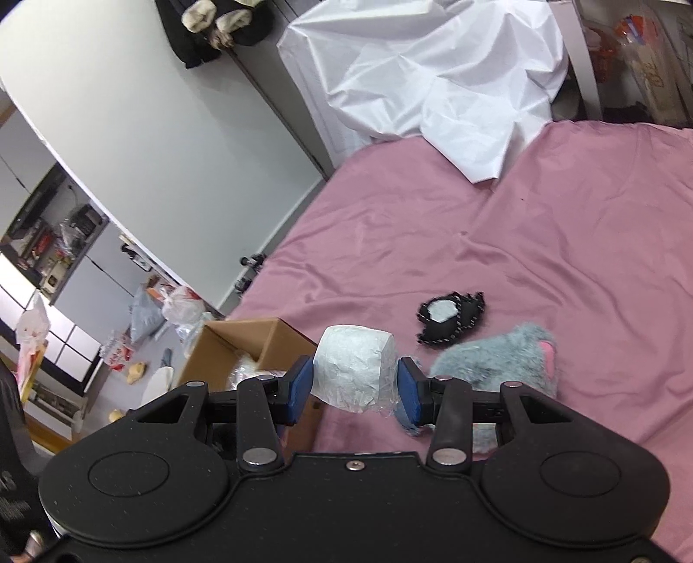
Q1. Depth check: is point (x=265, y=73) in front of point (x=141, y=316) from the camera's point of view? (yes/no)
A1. Yes.

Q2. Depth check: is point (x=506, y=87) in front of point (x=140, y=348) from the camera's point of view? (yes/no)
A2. Yes.

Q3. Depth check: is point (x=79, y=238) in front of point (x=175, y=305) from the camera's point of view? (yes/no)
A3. No.

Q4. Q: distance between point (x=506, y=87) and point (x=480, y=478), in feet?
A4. Approx. 2.1 feet.

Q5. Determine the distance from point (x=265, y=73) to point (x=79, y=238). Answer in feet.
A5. Approx. 6.2 feet.

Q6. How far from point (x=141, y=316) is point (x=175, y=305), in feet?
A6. Approx. 2.6 feet.

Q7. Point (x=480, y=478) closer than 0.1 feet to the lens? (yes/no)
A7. No.

